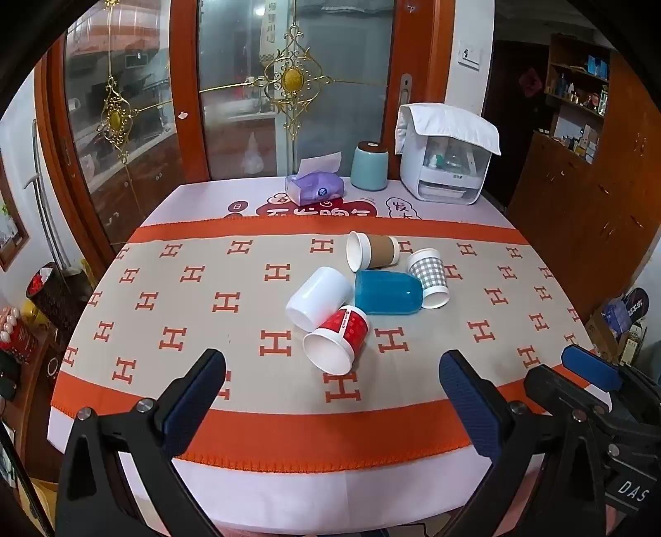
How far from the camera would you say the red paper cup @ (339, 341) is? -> Approximately 11 in.
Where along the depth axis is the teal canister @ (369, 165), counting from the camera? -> Approximately 26 in.
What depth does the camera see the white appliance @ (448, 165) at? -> Approximately 25 in.
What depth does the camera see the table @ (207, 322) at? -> Approximately 15 in.
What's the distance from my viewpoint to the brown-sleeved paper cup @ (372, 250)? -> Approximately 17 in.
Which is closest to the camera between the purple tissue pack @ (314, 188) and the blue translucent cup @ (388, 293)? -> The blue translucent cup.
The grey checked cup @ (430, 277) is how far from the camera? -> Approximately 15 in.
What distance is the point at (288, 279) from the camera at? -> Approximately 18 in.
